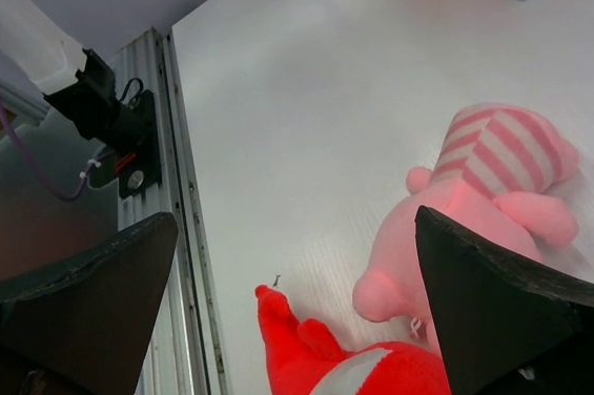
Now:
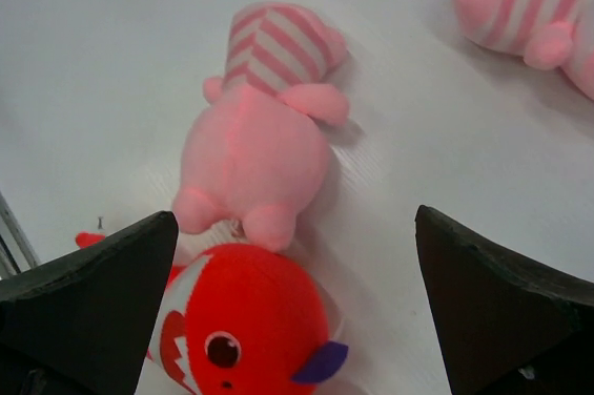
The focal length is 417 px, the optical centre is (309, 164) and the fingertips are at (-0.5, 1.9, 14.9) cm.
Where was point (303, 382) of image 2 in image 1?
out of view
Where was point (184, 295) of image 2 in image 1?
[353, 385]
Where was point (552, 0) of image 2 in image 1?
out of view
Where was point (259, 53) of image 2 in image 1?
[481, 151]
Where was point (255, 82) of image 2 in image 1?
[471, 180]
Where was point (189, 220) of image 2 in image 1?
[370, 304]
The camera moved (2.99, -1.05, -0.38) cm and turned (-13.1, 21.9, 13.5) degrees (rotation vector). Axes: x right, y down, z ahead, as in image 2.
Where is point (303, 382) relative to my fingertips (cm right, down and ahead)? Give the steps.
Same point in image 1: out of view, so can't triangulate
Estimated depth: about 24.3 cm
Right of the camera = (x - centre x) * depth / focal length = (303 - 309) * 24.3 / 417 = -0.3 cm
Down from the camera = (y - centre y) * depth / focal length = (382 - 164) * 24.3 / 417 = 12.7 cm
From the fingertips = (right, down, depth) - fingertips = (-0.3, 12.7, 24.3) - (-0.5, 1.9, 14.9) = (0.2, 10.8, 9.4) cm
Between the fingers? no
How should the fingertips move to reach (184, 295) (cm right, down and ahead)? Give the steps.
Same point in image 1: (353, 385)
Lens distortion: small
Corrected for the turn = (353, 385) rotated by (13.1, -21.9, -13.5) degrees = (231, 280)
Disparity in x = 231 - 184 = 47 px
Pixels from centre = 231 - 309 = -78 px
Depth = (focal length * move right - pixels from centre * move ahead) / disparity = (417 * 2.99 - (-78) * (-0.38)) / 47 = (1246.83 - 29.64) / 47 = 1217.19 / 47 = 25.9 cm
Right of the camera = (x - centre x) * depth / focal length = (184 - 309) * 25.9 / 417 = -7.8 cm
Down from the camera = (y - centre y) * depth / focal length = (295 - 164) * 25.9 / 417 = 8.1 cm
From the fingertips = (right, down, depth) - fingertips = (-7.8, 8.1, 25.9) - (-0.5, 1.9, 14.9) = (-7.3, 6.2, 11.0) cm
Between the fingers? no
